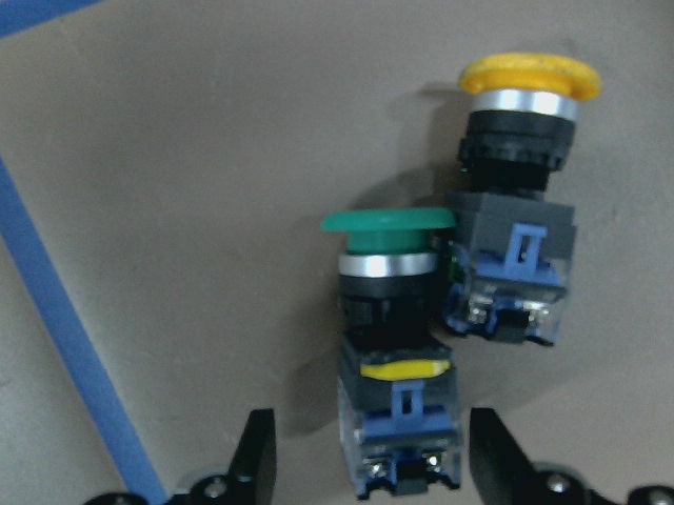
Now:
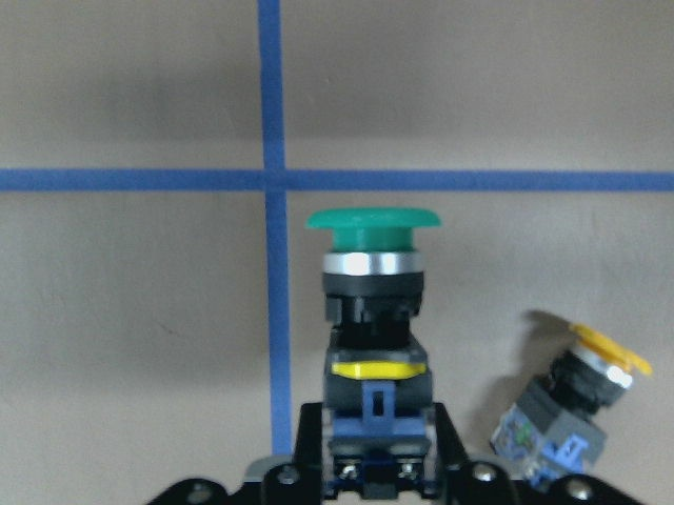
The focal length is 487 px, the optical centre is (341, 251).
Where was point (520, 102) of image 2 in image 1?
out of view
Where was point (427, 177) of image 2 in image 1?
out of view
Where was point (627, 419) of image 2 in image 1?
[611, 202]
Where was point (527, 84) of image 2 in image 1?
out of view
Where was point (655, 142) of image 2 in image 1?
out of view
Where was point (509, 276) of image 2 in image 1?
[348, 58]
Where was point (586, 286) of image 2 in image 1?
[469, 32]
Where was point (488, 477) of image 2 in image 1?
on the gripper
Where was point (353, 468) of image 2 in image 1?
moved
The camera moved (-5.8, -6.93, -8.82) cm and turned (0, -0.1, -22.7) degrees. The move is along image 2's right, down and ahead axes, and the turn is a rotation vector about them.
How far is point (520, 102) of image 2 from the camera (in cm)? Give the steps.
Match in image 1: out of view, so can't triangulate
Estimated depth ~ 23.8 cm
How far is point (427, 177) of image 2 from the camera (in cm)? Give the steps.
Match in image 1: out of view, so can't triangulate
Estimated depth ~ 23.7 cm
